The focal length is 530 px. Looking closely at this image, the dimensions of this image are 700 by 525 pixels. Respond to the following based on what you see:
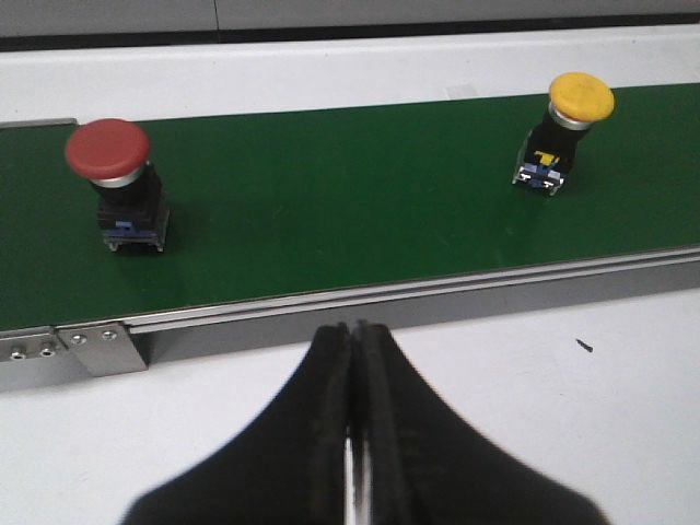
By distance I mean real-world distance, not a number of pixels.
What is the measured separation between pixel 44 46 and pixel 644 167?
52.3 cm

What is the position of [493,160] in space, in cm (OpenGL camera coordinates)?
(10.1, 5.5, -38.0)

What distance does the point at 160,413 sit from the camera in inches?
13.13

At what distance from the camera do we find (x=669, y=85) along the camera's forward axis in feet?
1.44

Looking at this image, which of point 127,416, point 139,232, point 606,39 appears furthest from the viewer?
point 606,39

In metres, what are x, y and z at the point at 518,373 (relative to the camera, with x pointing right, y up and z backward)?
(0.115, -0.093, -0.369)

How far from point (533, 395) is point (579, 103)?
0.19 m

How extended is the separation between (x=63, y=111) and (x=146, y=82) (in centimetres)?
7.2

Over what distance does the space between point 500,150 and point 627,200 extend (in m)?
0.09

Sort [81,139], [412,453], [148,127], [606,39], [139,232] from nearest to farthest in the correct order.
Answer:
1. [412,453]
2. [81,139]
3. [139,232]
4. [148,127]
5. [606,39]

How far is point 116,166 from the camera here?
260 mm

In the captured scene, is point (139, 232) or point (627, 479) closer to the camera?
point (139, 232)

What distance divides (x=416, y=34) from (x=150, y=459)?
462mm

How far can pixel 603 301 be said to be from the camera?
0.41m

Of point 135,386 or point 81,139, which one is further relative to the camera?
point 135,386

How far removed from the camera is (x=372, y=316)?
0.39 metres

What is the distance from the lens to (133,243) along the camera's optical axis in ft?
1.04

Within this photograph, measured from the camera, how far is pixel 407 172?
368 mm

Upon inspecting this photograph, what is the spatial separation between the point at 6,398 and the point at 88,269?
0.341 ft

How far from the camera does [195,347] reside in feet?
1.18

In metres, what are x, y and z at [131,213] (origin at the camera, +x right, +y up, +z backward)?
(-0.116, 0.013, -0.285)

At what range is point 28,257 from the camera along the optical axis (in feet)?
1.01
